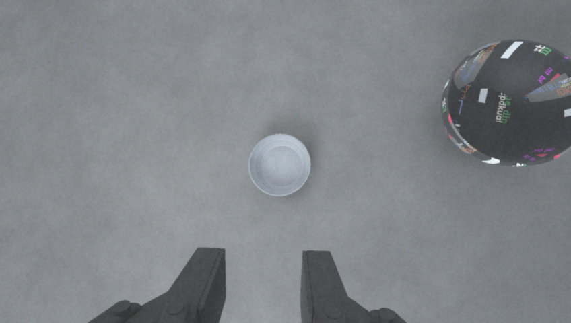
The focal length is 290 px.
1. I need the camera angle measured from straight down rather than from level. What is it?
13 deg
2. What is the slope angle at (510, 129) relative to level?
0 deg
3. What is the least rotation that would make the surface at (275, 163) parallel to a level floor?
0 deg
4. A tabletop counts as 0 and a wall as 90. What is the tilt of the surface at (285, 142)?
51 deg
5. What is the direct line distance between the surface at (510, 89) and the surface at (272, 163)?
9 inches
